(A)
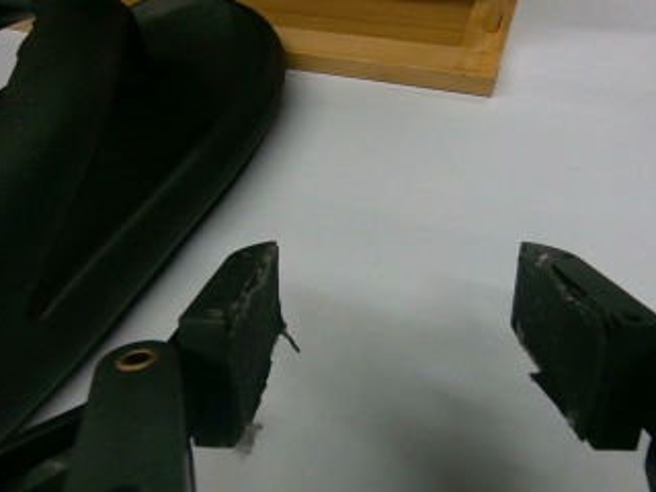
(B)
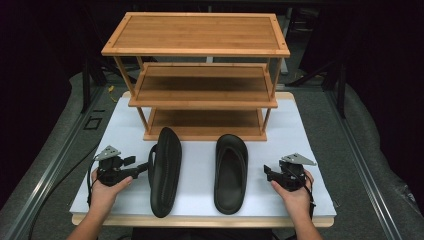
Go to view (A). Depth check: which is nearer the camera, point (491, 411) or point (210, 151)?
point (491, 411)
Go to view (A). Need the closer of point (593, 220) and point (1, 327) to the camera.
point (1, 327)
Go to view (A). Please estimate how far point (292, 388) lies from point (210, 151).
8.7cm
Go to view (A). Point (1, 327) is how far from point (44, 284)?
1.5cm
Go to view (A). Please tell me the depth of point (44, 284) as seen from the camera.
12.6cm
